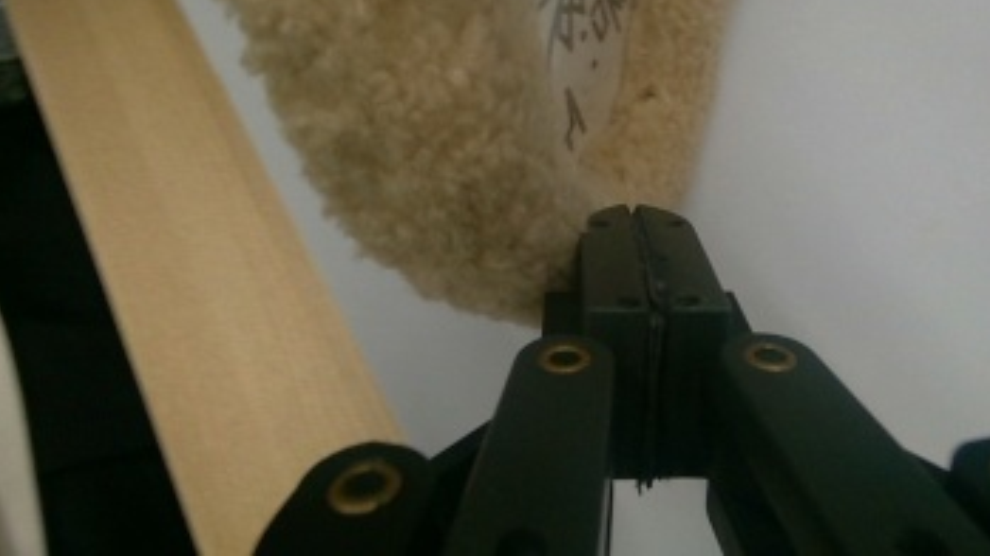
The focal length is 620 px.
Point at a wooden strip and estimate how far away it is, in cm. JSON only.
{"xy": [262, 395], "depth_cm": 15.1}
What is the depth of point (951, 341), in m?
0.15
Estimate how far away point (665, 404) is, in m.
0.08
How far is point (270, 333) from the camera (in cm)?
15.8
